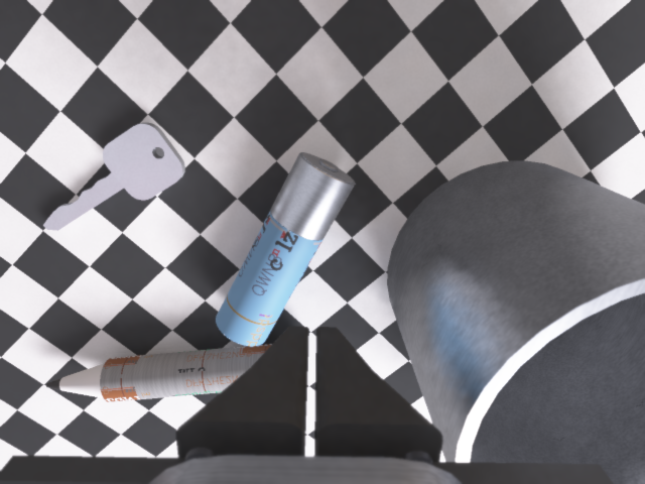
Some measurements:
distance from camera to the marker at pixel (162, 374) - 17 cm.
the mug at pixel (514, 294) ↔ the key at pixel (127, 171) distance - 13 cm.
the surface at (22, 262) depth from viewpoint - 16 cm.
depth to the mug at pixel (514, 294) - 9 cm.
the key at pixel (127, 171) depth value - 15 cm.
